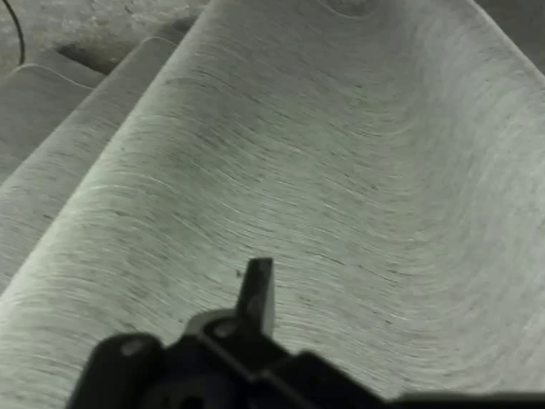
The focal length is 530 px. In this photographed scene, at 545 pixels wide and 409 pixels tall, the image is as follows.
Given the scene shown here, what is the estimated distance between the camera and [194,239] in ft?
1.34

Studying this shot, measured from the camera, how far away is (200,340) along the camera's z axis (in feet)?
0.38

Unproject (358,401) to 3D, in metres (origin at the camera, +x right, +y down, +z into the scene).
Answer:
(0.014, 0.033, 0.086)

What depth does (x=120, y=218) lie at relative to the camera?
38.4 cm

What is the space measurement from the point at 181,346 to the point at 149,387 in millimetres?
20

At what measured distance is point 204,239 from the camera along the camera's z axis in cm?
41.3

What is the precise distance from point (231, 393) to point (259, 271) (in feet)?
0.13

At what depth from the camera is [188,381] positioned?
11.4cm

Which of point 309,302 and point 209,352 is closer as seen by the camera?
point 209,352

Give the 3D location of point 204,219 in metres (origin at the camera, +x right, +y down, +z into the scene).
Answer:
(-0.054, 0.012, 0.428)

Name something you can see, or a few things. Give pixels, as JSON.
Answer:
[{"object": "curtain", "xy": [317, 142]}]

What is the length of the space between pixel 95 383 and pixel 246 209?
365 mm

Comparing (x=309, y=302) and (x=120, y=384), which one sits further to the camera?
(x=309, y=302)

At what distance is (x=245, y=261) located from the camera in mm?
416

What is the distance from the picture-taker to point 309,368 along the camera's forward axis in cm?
9.5

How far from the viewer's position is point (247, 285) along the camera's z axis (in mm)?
140

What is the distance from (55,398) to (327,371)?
0.23 m
